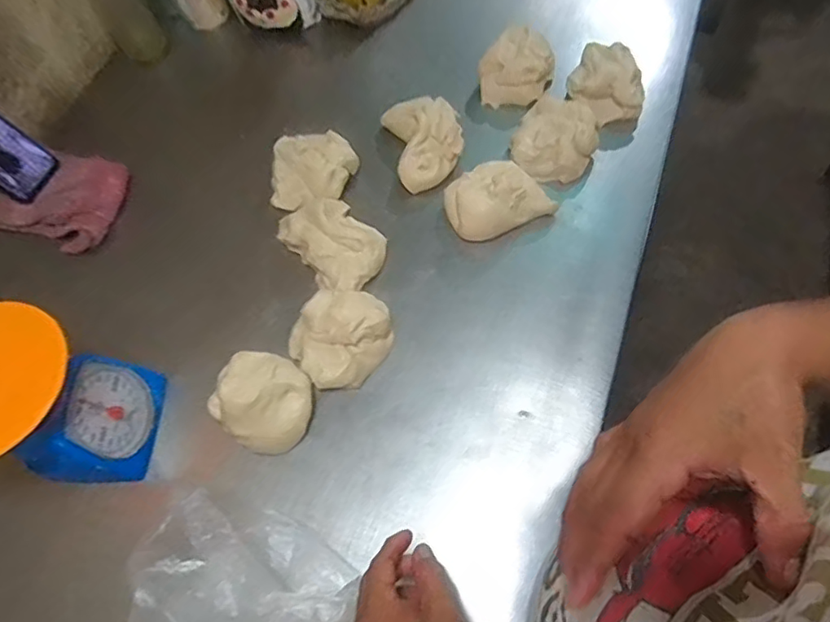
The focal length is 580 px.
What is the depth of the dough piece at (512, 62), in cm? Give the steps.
Endpoints: (516, 25), (516, 107)
Actual size ≈ 12.0 cm
Size in pixels = 107 - 25 = 82 px
Distance from the camera = focal length · actual size / size in pixels = 580 · 12.0 / 82 = 84.9 cm
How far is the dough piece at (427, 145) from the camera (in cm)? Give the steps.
Endpoints: (406, 100), (434, 188)
Actual size ≈ 12.7 cm
Size in pixels = √((434 - 406)² + (188 - 100)²) = 92 px
Distance from the camera = focal length · actual size / size in pixels = 580 · 12.7 / 92 = 80.1 cm
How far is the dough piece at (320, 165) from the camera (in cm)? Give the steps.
Endpoints: (272, 165), (359, 165)
Actual size ≈ 11.8 cm
Size in pixels = 359 - 272 = 87 px
Distance from the camera = focal length · actual size / size in pixels = 580 · 11.8 / 87 = 78.7 cm
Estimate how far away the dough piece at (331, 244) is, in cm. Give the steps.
Endpoints: (303, 205), (368, 282)
Actual size ≈ 12.8 cm
Size in pixels = √((368 - 303)² + (282 - 205)²) = 101 px
Distance from the camera = focal length · actual size / size in pixels = 580 · 12.8 / 101 = 73.5 cm
